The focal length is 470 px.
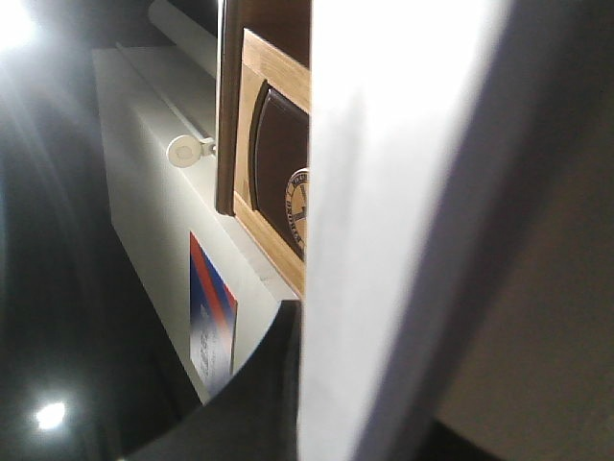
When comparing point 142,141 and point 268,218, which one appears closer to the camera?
point 268,218

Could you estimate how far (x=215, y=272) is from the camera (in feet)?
4.696

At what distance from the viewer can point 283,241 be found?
98.0cm

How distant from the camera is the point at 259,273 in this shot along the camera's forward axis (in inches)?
45.49

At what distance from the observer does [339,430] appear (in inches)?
2.68

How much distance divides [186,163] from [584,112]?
51.79 inches

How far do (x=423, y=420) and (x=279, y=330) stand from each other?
37 millimetres

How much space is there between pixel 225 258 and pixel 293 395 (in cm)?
126.7

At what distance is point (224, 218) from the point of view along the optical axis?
1.302 meters

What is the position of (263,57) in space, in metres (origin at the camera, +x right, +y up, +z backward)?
(-0.073, 0.283, -0.847)

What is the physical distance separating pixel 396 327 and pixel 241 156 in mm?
1000

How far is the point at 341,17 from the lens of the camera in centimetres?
5.1

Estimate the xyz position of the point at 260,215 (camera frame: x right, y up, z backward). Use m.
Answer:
(-0.097, 0.002, -1.036)

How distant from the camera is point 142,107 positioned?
1756mm

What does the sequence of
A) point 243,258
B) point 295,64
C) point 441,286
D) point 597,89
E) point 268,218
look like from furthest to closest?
point 243,258, point 268,218, point 295,64, point 597,89, point 441,286

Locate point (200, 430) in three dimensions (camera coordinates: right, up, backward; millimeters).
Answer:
(-14, -29, -64)

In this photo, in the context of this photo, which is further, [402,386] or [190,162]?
[190,162]

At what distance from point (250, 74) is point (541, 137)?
0.884m

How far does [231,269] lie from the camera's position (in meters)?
1.309

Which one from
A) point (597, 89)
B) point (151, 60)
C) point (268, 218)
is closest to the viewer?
point (597, 89)

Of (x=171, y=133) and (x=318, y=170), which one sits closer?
(x=318, y=170)

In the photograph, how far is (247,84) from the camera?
0.913 meters

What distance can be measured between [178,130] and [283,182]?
863mm
